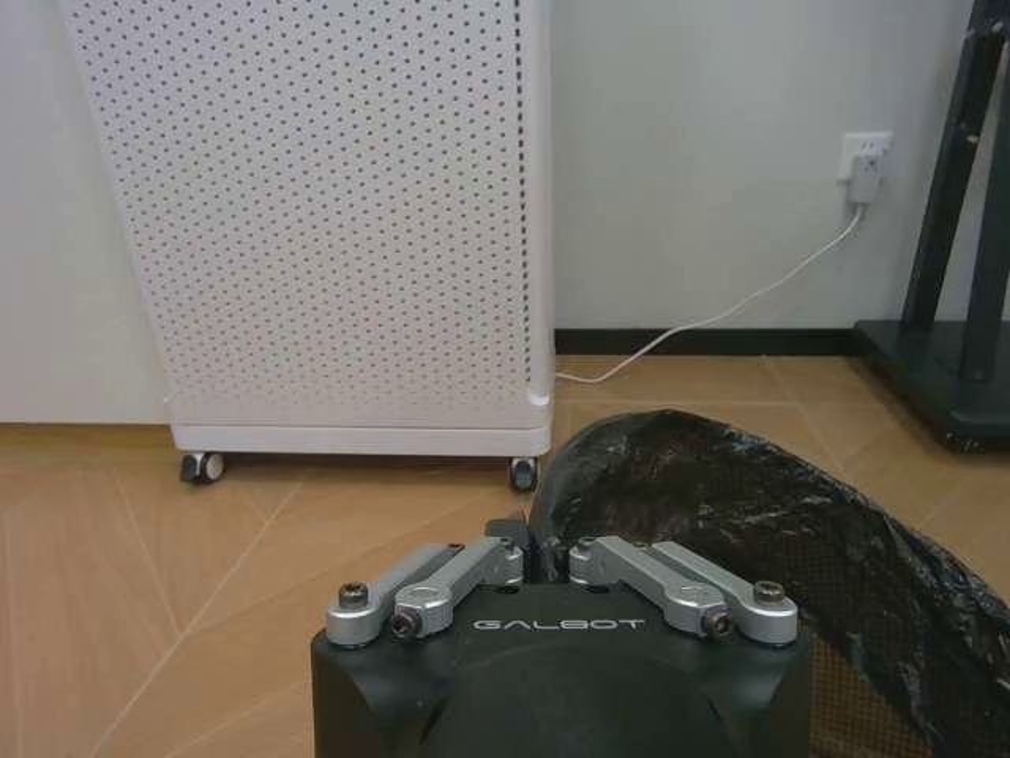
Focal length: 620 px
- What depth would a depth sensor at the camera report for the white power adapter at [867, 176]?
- Roughly 110.9 centimeters.
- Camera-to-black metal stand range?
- Roughly 96.9 centimeters.
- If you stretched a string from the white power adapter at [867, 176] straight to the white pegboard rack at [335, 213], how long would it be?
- Roughly 94.6 centimeters.
